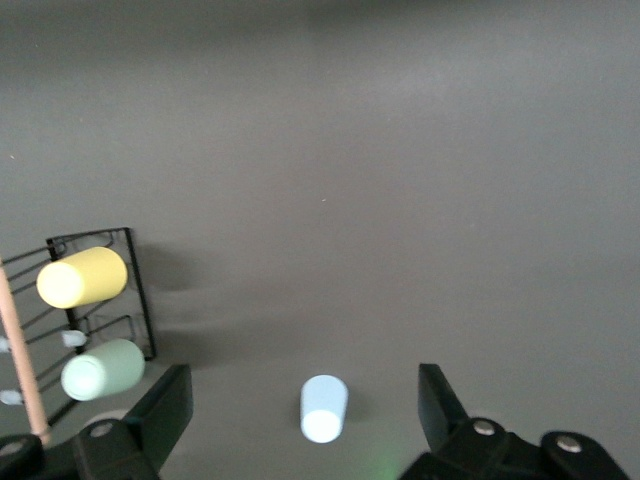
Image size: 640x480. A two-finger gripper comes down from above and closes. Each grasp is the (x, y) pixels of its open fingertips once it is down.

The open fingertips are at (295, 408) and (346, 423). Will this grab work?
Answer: Yes

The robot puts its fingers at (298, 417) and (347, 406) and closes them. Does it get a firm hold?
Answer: Yes

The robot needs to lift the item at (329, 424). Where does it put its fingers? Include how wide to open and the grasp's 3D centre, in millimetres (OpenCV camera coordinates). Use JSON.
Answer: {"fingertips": [[295, 411], [349, 413]], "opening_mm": 82, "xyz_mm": [0, 262, 592]}

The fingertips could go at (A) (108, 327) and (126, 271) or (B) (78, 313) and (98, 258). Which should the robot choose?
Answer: B

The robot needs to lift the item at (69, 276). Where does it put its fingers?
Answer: [[65, 246], [93, 311]]

